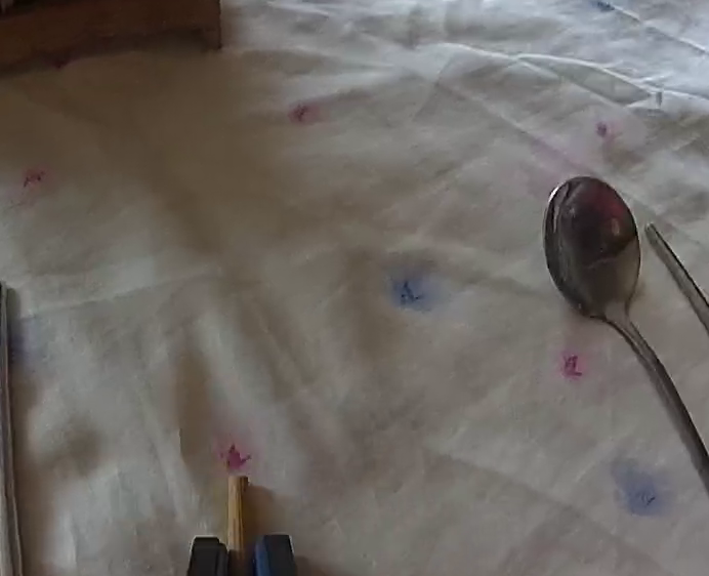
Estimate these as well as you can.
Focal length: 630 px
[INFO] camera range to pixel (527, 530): 5 in.
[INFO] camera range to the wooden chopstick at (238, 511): 5 in.
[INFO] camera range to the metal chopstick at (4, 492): 4 in.
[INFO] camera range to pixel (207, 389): 5 in.
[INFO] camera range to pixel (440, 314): 6 in.
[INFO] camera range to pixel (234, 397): 5 in.
